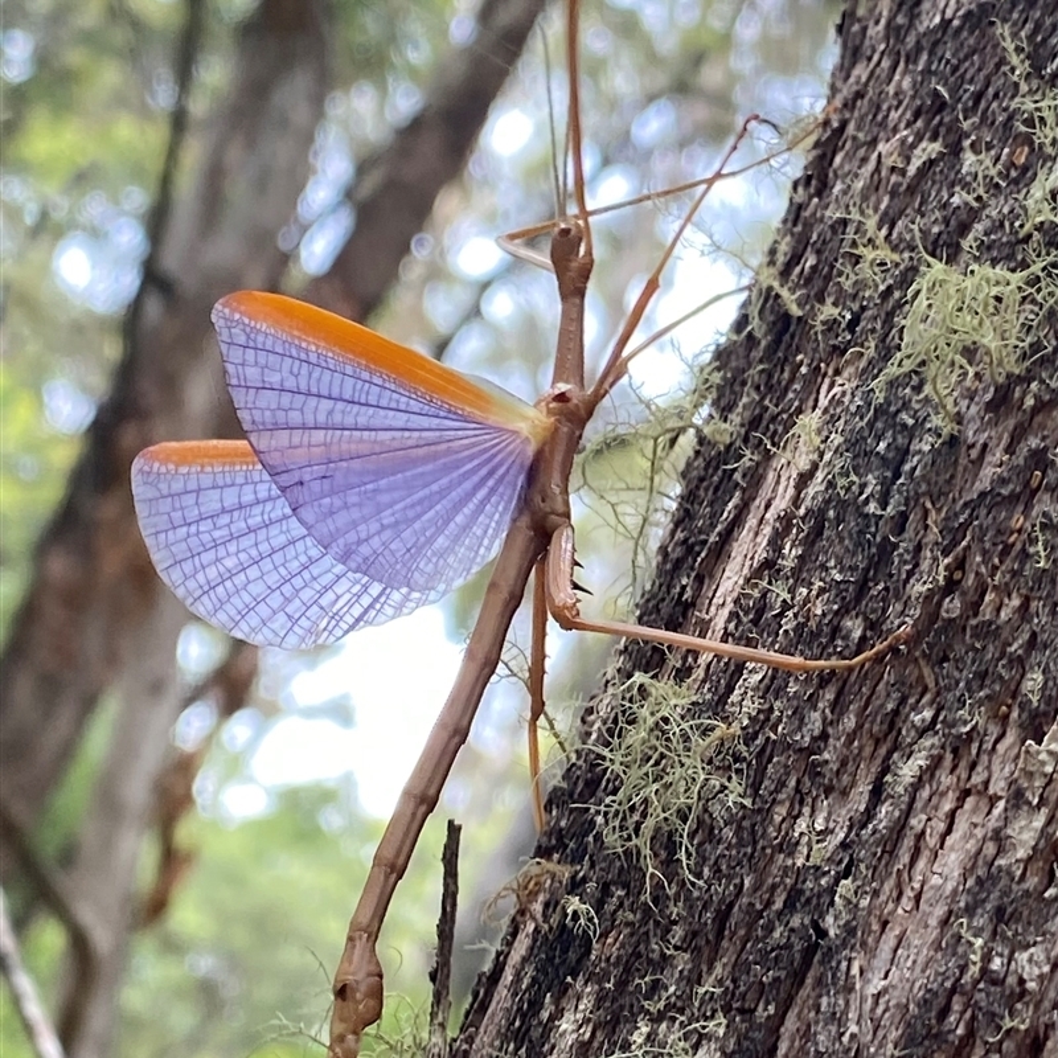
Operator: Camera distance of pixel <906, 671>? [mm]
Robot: 176mm
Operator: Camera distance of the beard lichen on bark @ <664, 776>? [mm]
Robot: 187mm
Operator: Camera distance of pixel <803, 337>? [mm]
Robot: 199mm
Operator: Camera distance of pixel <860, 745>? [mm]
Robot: 176mm
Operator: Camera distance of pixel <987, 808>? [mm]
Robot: 167mm
